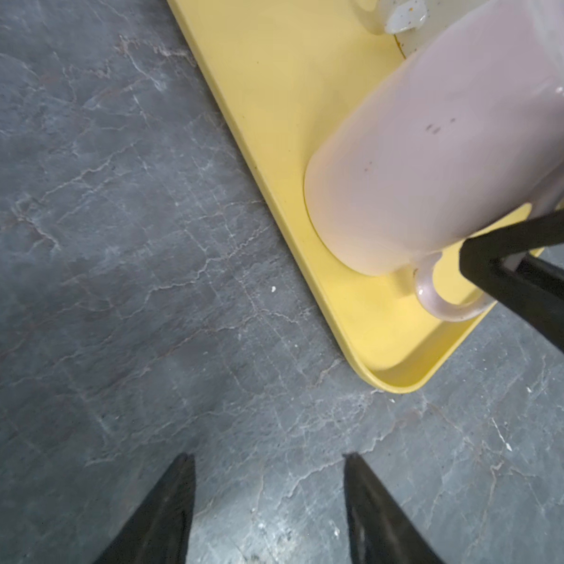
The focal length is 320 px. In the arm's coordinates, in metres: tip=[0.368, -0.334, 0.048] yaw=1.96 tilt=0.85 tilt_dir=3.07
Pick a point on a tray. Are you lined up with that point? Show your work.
Tray: at (293, 61)
Spot straight below the gripper: (222, 446)
Gap right in the image ≈ 0.034 m
Gap up in the image ≈ 0.197 m
Image right, in the arm's axes = (cos(yaw), sin(yaw)) = (cos(1.96), sin(1.96)) = (-0.379, 0.925)
Image up, in the arm's axes = (-sin(yaw), cos(yaw)) = (-0.925, -0.379)
Move = gap right × image right + gap up × image up = 0.034 × (-0.379, 0.925) + 0.197 × (-0.925, -0.379) = (-0.195, -0.043) m
Goal = tip + move = (0.368, -0.334) + (-0.195, -0.043) = (0.173, -0.377) m
Length of the move = √((-0.195)² + (-0.043)²) = 0.200 m
Lined up (within 0.02 m)? 0.200 ≥ 0.02, so no
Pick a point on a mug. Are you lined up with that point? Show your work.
Mug: at (475, 134)
Spot straight below the gripper: (222, 446)
Gap right in the image ≈ 0.055 m
Gap up in the image ≈ 0.097 m
Image right, in the arm's axes = (cos(yaw), sin(yaw)) = (cos(1.96), sin(1.96)) = (-0.379, 0.925)
Image up, in the arm's axes = (-sin(yaw), cos(yaw)) = (-0.925, -0.379)
Move = gap right × image right + gap up × image up = 0.055 × (-0.379, 0.925) + 0.097 × (-0.925, -0.379) = (-0.111, 0.014) m
Goal = tip + move = (0.368, -0.334) + (-0.111, 0.014) = (0.257, -0.320) m
Length of the move = √((-0.111)² + 0.014²) = 0.112 m
Lined up (within 0.02 m)? 0.112 ≥ 0.02, so no
